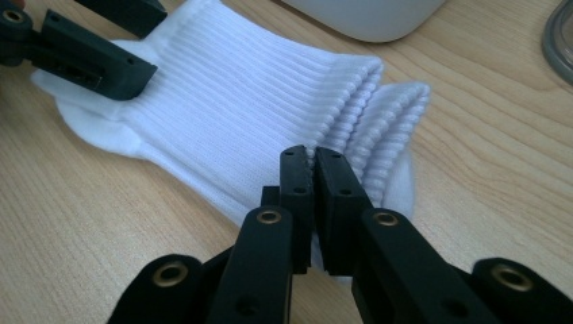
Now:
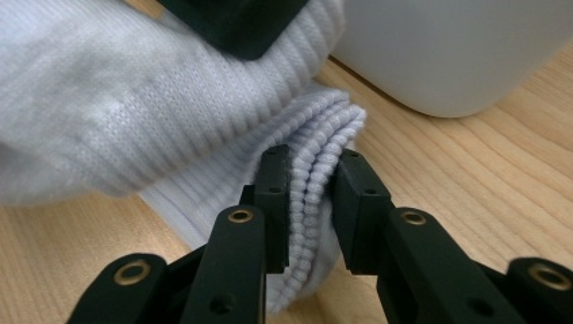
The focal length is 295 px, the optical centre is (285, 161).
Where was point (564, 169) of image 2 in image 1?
[472, 76]
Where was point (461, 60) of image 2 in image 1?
out of view
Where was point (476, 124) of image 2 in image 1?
[405, 49]
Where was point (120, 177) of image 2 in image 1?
moved
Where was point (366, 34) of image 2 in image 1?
out of view
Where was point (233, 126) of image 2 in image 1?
moved
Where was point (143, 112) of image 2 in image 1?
moved
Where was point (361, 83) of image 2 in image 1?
[311, 24]
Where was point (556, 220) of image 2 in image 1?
[466, 112]
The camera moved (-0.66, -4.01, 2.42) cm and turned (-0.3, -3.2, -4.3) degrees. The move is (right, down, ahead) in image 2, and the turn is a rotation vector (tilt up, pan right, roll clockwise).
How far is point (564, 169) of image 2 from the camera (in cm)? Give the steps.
Same point in image 1: (472, 76)
Lens distortion: small
With the camera's turn undone = (472, 76) rotated by (0.3, 3.2, 4.3) degrees = (503, 86)
Parallax in y = 86 - 169 = -83 px
Pixels from centre = 86 - 161 = -75 px
Depth = (focal length × move down - pixels from centre × move ahead) / parallax = (295 × (-4.01) - (-75) × 2.42) / (-83) = (-1182.95 - (-181.5)) / (-83) = -1001.45 / (-83) = 12.1 cm
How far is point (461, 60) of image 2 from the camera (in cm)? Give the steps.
Same point in image 1: out of view, so can't triangulate
Depth ≈ 10.0 cm
